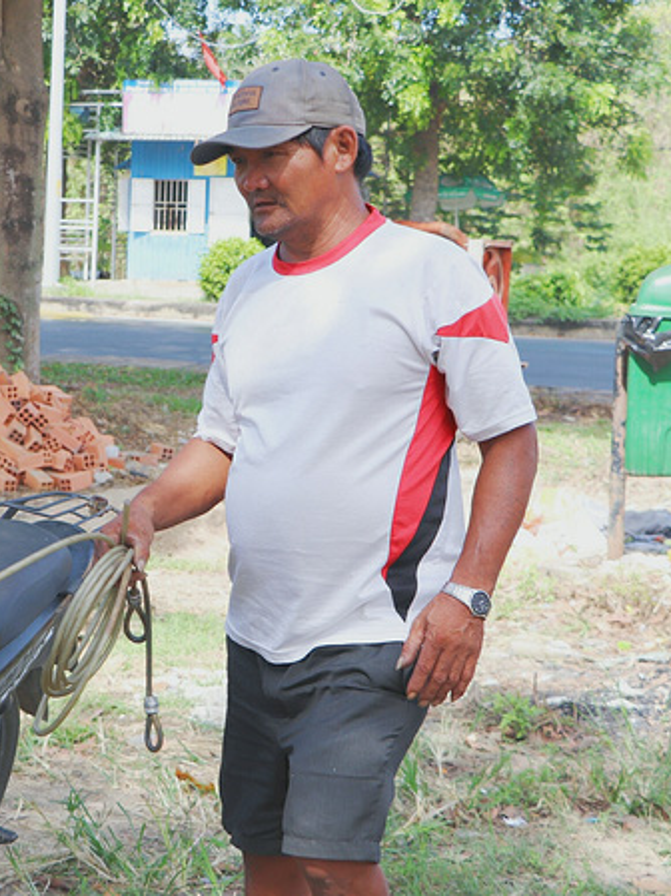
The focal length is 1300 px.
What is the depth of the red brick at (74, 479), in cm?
760.5
